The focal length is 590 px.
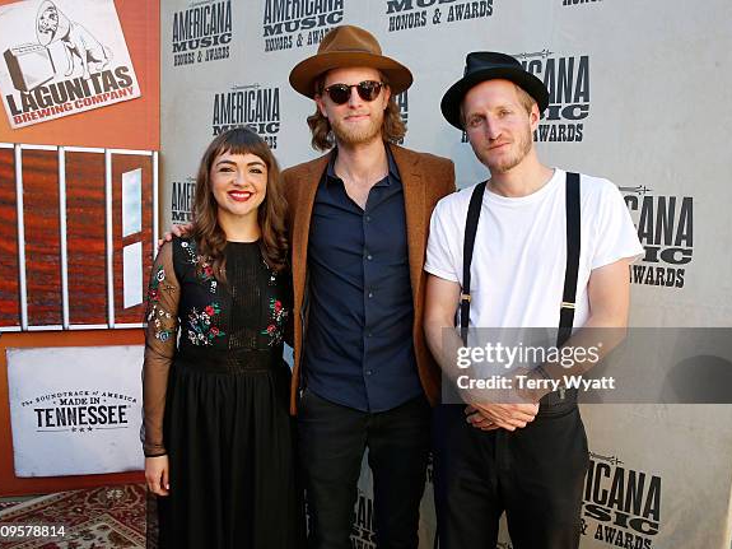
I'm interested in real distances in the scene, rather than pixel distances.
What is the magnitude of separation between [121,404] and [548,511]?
3036mm

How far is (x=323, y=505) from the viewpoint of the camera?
2168 mm

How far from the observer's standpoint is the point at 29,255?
11.8ft

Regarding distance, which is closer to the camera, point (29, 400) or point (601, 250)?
point (601, 250)

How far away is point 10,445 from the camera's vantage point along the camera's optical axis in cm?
377

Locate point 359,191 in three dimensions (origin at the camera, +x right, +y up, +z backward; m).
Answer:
(-0.02, 0.30, -2.17)

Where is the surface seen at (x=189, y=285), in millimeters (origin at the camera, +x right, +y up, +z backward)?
(-613, -40, -2059)

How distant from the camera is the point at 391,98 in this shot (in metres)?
2.35

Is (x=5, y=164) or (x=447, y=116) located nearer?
(x=447, y=116)

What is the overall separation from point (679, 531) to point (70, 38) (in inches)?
162

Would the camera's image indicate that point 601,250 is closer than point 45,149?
Yes

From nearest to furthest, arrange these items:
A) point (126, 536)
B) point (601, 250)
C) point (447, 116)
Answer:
point (601, 250) → point (447, 116) → point (126, 536)

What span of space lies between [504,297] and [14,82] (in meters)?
3.33

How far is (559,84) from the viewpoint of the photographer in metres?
2.38

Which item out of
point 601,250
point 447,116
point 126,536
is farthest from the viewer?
point 126,536

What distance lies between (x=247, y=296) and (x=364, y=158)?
66 cm

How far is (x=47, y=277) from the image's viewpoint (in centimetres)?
365

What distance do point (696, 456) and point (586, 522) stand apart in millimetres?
544

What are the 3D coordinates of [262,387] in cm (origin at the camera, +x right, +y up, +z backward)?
(-37, -41, -214)

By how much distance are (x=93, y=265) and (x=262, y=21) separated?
6.00 ft

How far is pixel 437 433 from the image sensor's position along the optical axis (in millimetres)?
2004

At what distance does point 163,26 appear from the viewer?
390 cm

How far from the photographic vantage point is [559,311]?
1711mm
